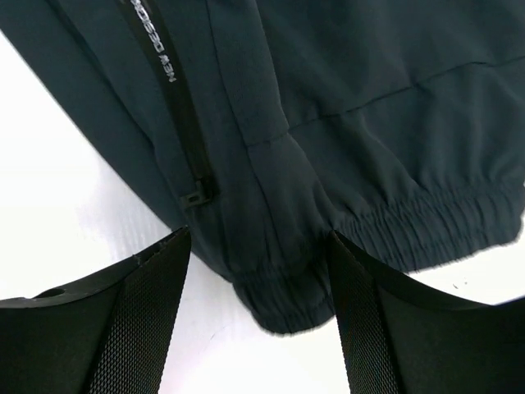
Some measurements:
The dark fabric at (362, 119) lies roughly 3 inches from the fingertips.
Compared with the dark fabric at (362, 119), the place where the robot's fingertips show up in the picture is lower.
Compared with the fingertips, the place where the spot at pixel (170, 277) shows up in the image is lower.
